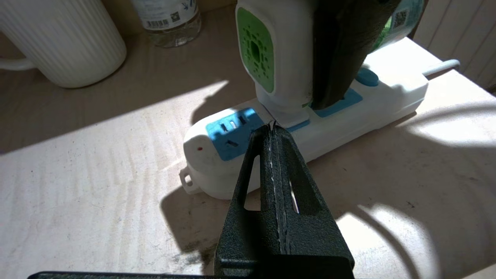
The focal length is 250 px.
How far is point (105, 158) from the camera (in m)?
0.212
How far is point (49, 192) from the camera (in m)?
0.199
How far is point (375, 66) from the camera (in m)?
0.190
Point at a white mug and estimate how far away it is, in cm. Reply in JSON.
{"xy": [62, 32], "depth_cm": 24.1}
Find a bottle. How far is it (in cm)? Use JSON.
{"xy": [169, 16], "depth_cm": 27.6}
